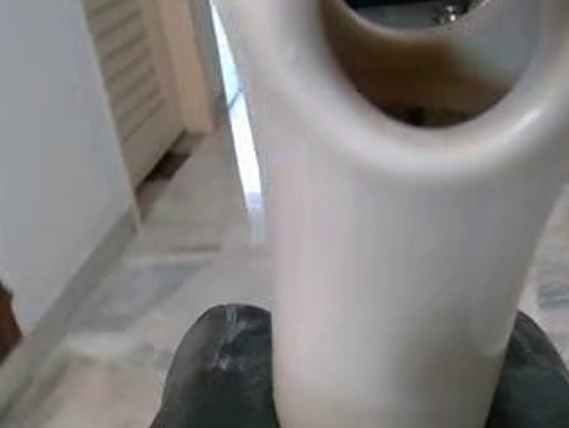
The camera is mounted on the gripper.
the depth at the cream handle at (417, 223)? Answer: 5.5 cm
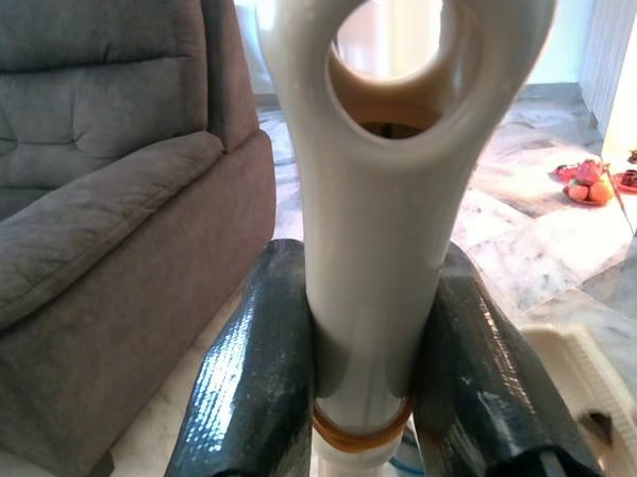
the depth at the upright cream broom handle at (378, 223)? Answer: 5.8 cm
